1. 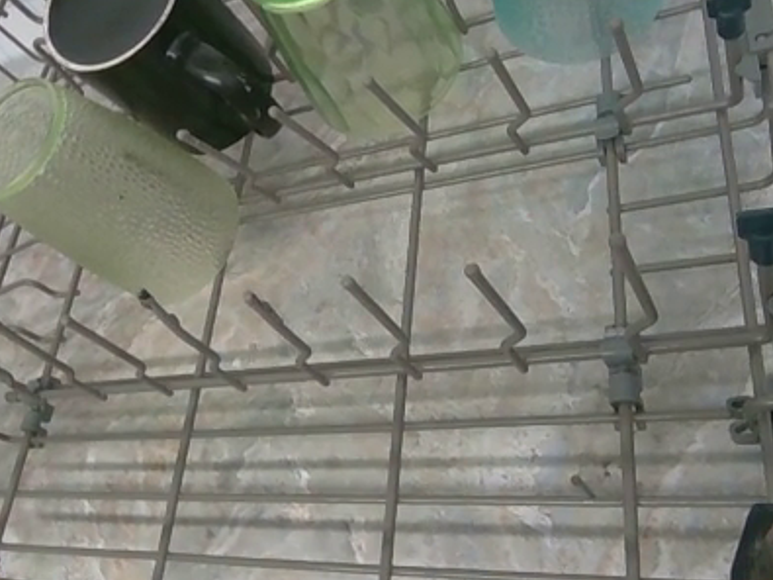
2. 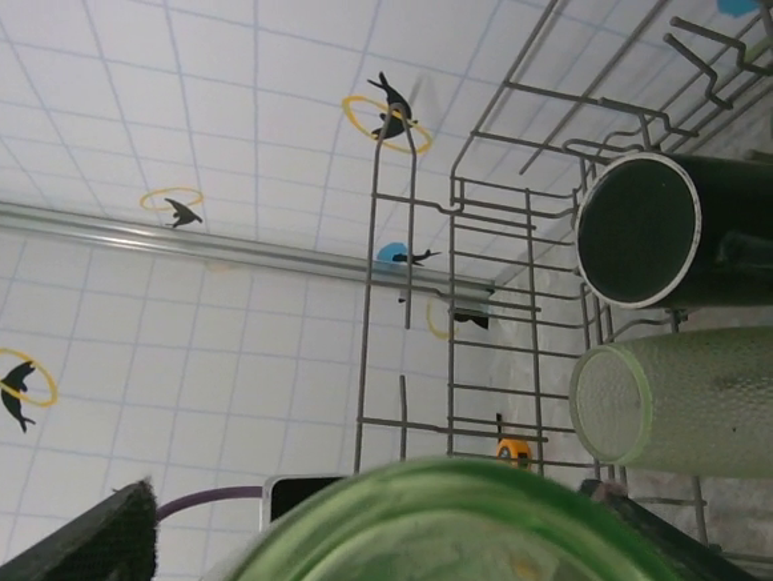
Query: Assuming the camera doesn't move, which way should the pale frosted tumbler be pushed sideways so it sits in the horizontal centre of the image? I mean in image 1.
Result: right
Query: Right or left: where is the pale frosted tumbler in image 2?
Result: right
